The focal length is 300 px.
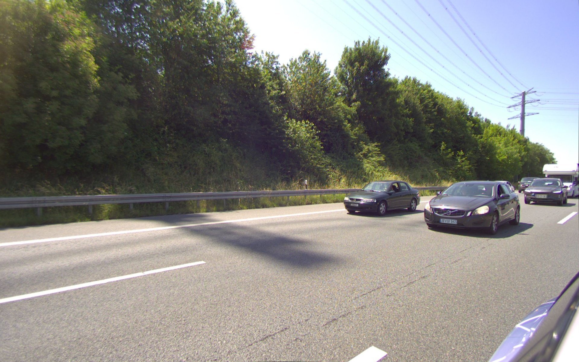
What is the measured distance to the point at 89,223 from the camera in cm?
918

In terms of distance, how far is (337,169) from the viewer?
25.7m

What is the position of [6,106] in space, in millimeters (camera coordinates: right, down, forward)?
(-10196, -2502, 10935)

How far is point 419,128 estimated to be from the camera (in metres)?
43.8

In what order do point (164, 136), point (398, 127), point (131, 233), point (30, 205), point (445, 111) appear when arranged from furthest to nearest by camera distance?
point (445, 111) → point (398, 127) → point (164, 136) → point (30, 205) → point (131, 233)

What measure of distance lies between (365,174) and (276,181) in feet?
33.6

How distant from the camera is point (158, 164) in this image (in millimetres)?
17012

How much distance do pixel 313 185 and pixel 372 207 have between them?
965 centimetres

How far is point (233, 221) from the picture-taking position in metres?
9.95

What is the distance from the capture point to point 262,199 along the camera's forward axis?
15.4m

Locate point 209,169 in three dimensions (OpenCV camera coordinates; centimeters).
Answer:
(-471, -46, 1843)

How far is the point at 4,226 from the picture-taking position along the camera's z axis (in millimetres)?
8584

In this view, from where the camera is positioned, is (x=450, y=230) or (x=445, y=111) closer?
(x=450, y=230)

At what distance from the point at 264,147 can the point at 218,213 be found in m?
12.6

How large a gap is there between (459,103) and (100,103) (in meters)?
51.5

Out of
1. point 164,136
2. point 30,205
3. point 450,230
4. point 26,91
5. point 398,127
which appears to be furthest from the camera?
point 398,127

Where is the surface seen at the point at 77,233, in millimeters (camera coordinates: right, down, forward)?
(-5264, 1369, 7579)

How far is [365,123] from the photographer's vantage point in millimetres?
38339

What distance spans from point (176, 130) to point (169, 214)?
11.6 metres

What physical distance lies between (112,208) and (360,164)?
2285 cm

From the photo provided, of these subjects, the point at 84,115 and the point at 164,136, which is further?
the point at 164,136

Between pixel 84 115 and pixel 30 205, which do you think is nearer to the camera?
pixel 30 205

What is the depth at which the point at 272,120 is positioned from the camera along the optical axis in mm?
22801
